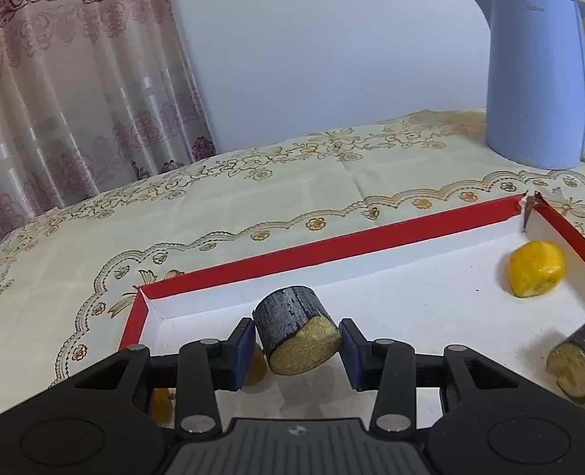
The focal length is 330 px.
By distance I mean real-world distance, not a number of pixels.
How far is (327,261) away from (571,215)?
9.86 inches

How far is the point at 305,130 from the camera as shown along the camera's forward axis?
114.4cm

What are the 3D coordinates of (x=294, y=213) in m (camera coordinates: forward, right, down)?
(0.336, 0.002, -0.025)

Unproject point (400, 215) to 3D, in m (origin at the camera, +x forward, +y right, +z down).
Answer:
(0.295, 0.099, -0.021)

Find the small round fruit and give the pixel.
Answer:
(255, 366)

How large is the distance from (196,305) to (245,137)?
1.080 metres

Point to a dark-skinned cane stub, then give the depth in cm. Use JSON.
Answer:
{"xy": [295, 335], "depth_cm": 12.6}

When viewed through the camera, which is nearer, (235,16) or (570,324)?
(570,324)

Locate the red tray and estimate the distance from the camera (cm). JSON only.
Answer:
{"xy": [388, 235], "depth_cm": 22.9}

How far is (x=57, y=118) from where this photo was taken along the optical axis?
2.241 feet

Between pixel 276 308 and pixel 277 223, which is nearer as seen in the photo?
pixel 276 308

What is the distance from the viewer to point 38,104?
0.645 meters

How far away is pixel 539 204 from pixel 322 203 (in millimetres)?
212

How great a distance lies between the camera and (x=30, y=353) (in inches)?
9.25

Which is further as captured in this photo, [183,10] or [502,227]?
[183,10]

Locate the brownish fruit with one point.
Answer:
[161, 404]

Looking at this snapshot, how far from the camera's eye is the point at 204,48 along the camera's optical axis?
3.412ft

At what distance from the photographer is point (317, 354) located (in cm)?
13.0

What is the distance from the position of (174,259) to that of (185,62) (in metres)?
1.049

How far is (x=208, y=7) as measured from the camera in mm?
938

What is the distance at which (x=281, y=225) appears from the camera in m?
0.323
